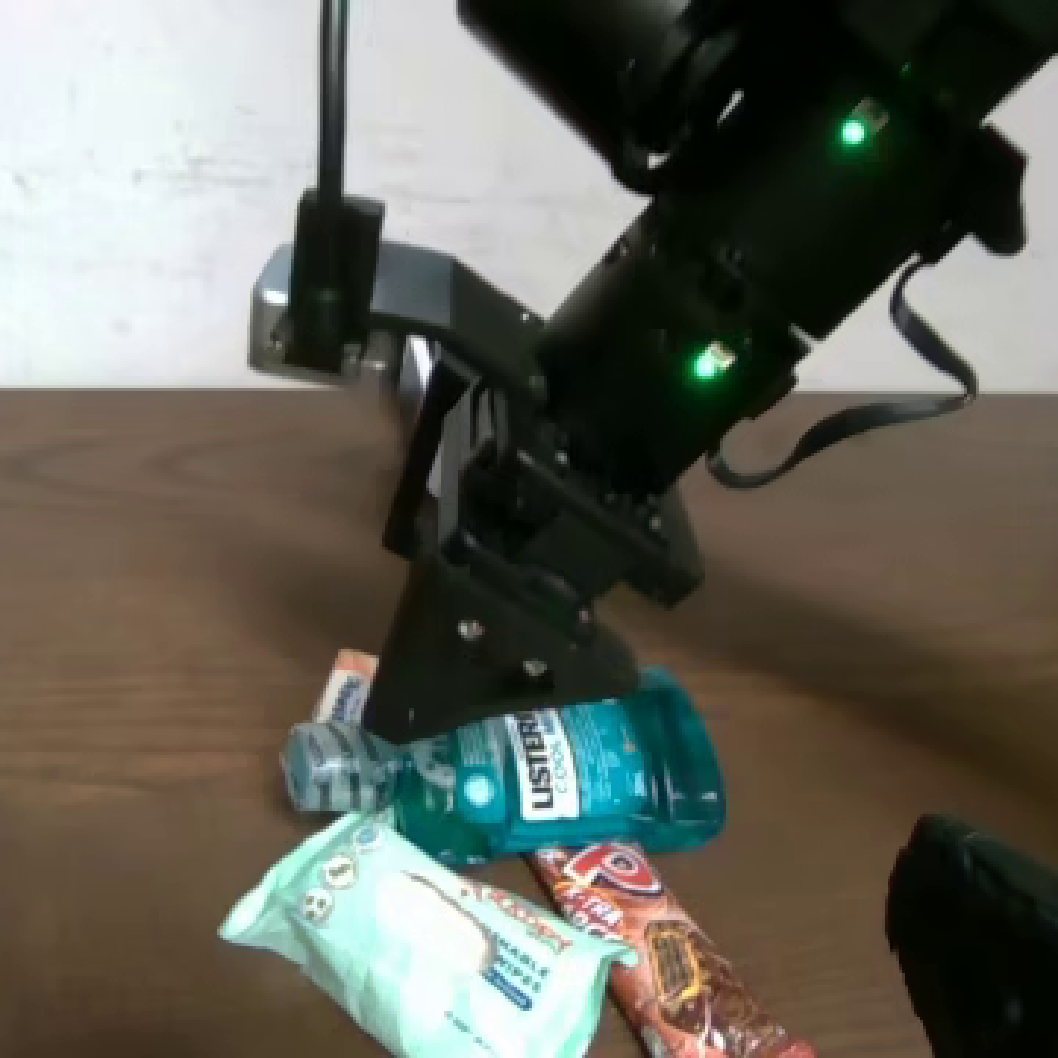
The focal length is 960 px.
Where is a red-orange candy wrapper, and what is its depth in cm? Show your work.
Pixel: (695, 1012)
Edges: (618, 1001), (699, 932)
Apparent size = sqrt((699 - 618)**2 + (1001 - 932)**2) = 106 px
Actual size ~ 3.9 cm
Distance = focal length * actual size / apparent size = 960 * 3.9 / 106 = 35.3 cm
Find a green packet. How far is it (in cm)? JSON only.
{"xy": [454, 968], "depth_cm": 30.9}
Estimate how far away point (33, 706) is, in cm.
40.8
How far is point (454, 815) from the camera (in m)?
0.35
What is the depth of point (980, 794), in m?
0.45
